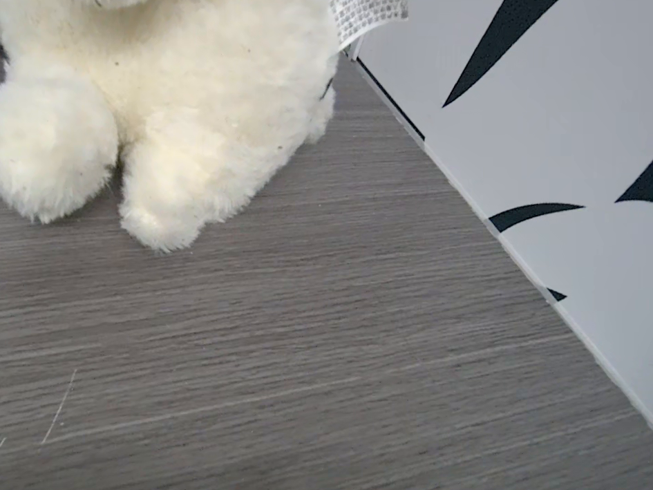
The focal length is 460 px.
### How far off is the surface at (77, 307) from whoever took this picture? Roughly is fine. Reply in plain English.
Seen from the camera, the surface at (77, 307) lies at a depth of 165 millimeters.

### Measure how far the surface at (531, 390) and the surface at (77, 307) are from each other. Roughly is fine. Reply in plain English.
A string stretched from the surface at (531, 390) to the surface at (77, 307) would measure 198 millimeters.

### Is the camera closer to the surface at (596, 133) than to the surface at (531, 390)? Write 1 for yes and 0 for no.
0

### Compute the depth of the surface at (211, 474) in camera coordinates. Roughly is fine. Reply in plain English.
The surface at (211, 474) appears at a camera distance of 143 millimeters.

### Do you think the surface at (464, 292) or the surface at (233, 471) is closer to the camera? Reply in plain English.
Out of the surface at (464, 292) and the surface at (233, 471), closest to the camera is the surface at (233, 471).

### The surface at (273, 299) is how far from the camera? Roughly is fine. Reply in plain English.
Looking through the camera, the surface at (273, 299) is about 206 millimeters away.

